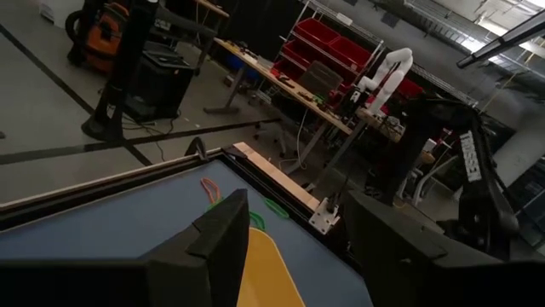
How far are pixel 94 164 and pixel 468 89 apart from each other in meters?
5.030

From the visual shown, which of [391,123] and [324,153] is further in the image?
[324,153]

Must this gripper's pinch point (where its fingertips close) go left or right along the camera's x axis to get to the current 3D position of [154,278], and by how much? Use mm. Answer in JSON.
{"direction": "left", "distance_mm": 27}

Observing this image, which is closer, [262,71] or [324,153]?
[262,71]

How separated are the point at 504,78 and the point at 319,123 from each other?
10.555 ft

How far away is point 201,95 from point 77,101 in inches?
64.66

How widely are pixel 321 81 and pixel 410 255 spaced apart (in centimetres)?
344.4

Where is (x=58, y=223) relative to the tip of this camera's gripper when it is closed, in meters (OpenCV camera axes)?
(-0.305, 0.073, 0.262)

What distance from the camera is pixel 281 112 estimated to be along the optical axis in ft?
11.033

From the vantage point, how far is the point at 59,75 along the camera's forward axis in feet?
7.355

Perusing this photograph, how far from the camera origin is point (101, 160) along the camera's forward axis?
1708 mm

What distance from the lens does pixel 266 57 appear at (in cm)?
376.3

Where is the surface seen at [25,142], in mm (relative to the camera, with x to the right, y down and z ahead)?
(-1395, -72, 1525)

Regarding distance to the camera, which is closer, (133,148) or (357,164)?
(133,148)

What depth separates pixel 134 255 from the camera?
39.2 cm

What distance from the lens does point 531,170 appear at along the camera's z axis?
13.682ft

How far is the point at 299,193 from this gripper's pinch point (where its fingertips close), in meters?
0.702

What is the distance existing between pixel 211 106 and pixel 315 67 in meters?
1.372

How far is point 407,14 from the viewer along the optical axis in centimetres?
422.7

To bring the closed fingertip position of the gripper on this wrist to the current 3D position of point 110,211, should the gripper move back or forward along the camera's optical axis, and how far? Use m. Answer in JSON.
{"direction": "forward", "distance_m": 0.318}

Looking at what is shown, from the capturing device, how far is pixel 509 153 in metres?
4.230

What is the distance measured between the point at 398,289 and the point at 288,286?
36.0cm

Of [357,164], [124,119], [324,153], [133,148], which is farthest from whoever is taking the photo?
[324,153]

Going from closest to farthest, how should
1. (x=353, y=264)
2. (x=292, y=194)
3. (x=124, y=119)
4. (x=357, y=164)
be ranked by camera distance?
(x=353, y=264) < (x=292, y=194) < (x=124, y=119) < (x=357, y=164)

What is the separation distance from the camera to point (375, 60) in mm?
3511

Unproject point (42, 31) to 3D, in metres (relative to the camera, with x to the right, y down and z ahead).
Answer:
(-2.315, -1.242, 2.719)

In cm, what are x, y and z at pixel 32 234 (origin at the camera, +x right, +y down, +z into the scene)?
(-30.3, 9.8, 34.2)
